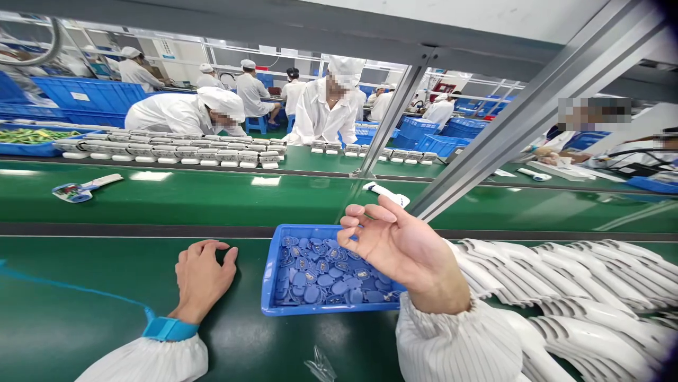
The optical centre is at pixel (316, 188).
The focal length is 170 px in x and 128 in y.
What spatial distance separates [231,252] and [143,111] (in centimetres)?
132.2

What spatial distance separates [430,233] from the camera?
0.552 ft

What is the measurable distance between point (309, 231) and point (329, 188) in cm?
133.9

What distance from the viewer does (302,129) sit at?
3.585ft

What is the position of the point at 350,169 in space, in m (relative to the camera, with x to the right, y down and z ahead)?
(0.195, -0.148, 0.960)

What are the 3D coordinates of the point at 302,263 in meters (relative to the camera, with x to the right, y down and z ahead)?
(-0.028, 0.198, 0.330)

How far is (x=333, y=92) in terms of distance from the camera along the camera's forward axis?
3.115 ft

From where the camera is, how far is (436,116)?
3195 mm

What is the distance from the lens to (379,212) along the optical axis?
0.194 meters

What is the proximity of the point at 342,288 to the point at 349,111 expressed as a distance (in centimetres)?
122.4

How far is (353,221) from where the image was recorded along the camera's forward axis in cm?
19.4

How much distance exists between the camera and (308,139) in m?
1.148

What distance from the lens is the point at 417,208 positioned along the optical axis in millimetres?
345

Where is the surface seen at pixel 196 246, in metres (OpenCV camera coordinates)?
(-0.235, 0.149, 0.322)

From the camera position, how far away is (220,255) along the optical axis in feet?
1.111
